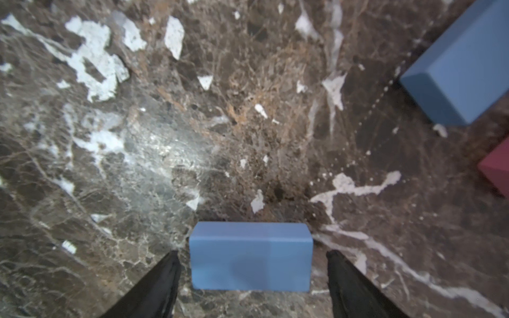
### How long is it, the blue block seen at x=244, y=255?
0.060 meters

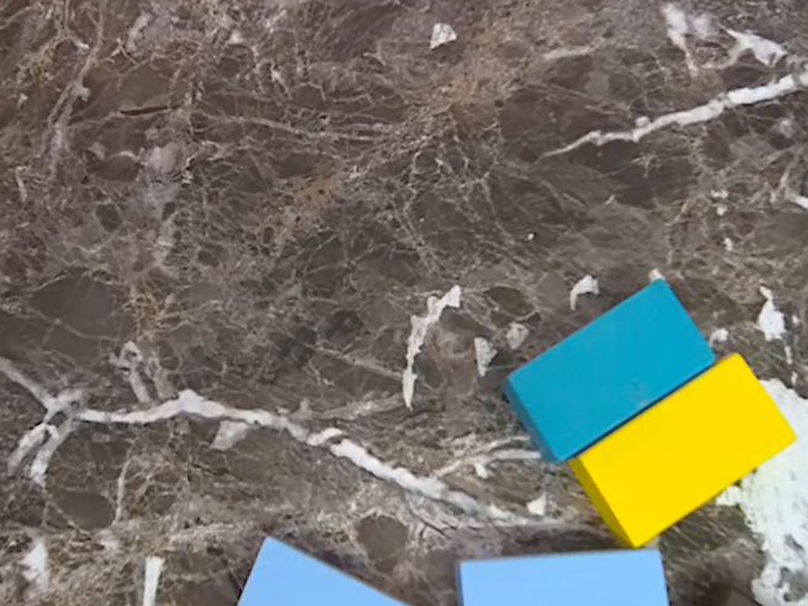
### How long is it, the yellow block seen at x=698, y=442?
0.063 meters

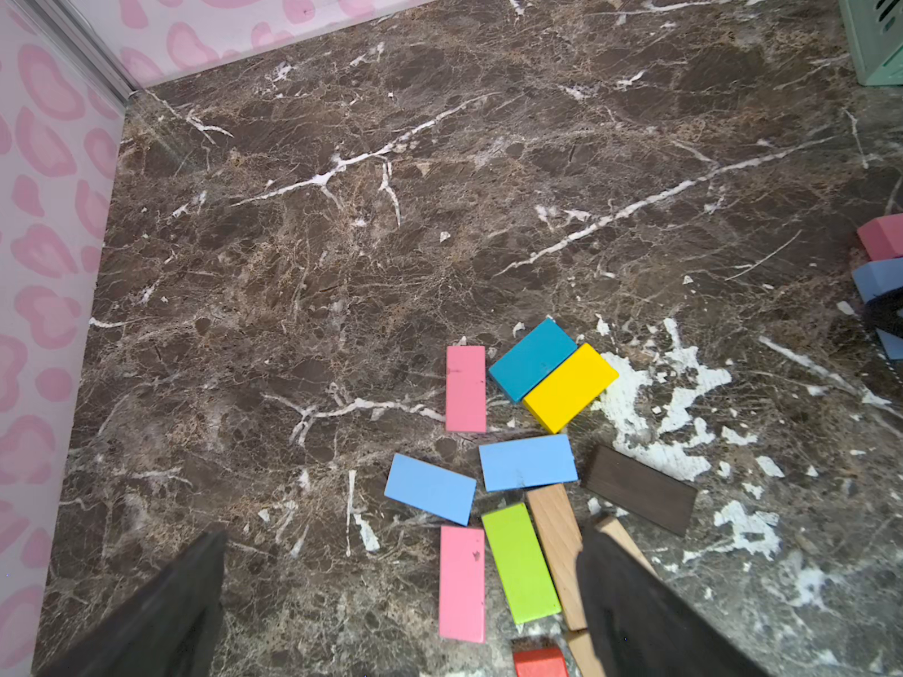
### How long is it, the light blue block seen at x=534, y=461?
0.060 meters

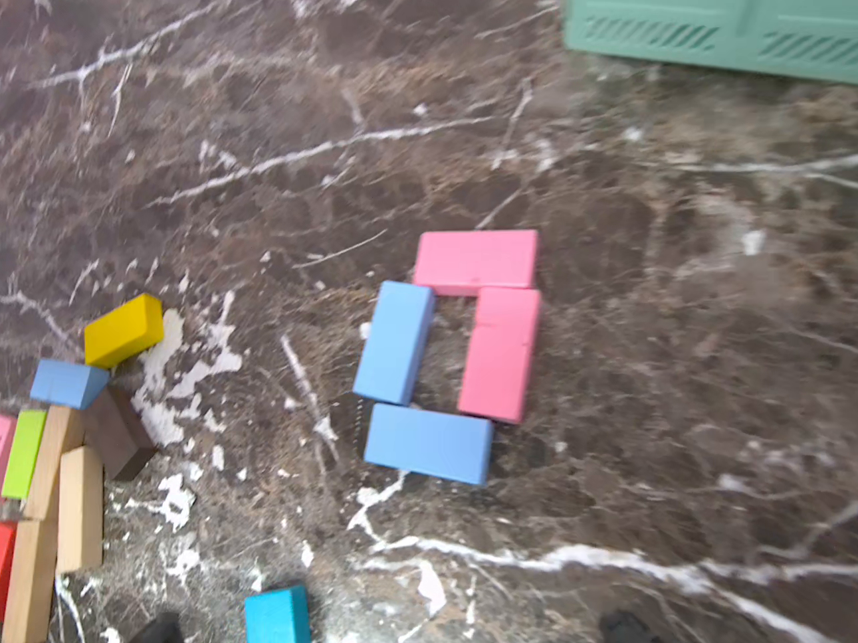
### How long is it, the yellow wooden brick seen at x=127, y=329?
0.065 meters

